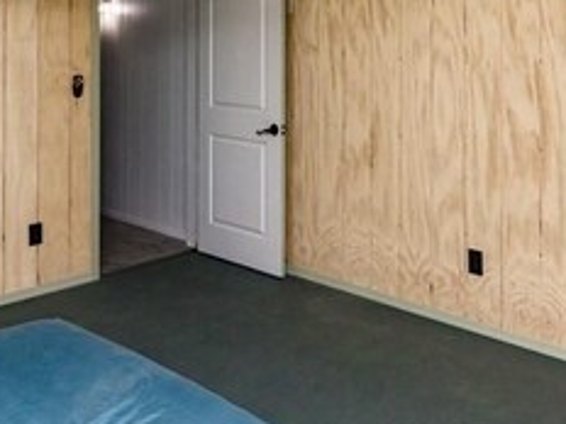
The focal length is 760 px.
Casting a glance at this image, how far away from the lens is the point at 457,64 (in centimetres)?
395

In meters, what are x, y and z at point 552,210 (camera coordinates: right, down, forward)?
(1.30, -0.02, 3.71)

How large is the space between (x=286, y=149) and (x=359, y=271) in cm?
91

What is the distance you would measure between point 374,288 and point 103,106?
318 cm

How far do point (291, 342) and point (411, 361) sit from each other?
606 millimetres

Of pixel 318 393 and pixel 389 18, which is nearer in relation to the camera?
pixel 318 393

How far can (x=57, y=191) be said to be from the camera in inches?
181

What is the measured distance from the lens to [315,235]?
4.85m

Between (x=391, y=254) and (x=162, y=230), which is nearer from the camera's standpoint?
(x=391, y=254)

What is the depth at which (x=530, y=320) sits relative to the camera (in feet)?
12.8

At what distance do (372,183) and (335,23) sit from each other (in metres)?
0.99

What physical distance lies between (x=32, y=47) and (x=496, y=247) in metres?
2.81

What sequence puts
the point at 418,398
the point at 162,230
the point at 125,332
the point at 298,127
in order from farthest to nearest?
the point at 162,230, the point at 298,127, the point at 125,332, the point at 418,398

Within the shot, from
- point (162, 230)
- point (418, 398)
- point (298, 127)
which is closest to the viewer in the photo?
point (418, 398)

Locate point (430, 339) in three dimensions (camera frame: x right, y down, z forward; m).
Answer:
(0.75, 0.63, 4.00)

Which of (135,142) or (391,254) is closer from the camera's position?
(391,254)

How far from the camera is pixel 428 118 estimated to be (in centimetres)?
413

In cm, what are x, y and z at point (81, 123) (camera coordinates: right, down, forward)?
(-124, -56, 463)

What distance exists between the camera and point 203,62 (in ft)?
17.2

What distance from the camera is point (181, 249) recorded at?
5.56 metres

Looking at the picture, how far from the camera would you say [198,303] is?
4506 mm

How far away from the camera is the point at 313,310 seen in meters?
4.40

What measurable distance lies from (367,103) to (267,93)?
712 mm
